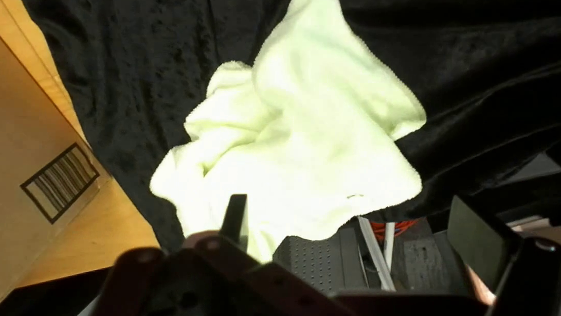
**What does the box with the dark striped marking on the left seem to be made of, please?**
Cardboard

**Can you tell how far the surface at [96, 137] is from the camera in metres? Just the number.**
0.349

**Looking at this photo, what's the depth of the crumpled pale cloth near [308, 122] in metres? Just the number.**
0.282

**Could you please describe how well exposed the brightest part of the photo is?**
The brightest area is overexposed, so much of its surface detail is washed out.

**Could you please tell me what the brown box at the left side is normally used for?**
Storing or shipping items

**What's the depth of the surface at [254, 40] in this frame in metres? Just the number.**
0.301

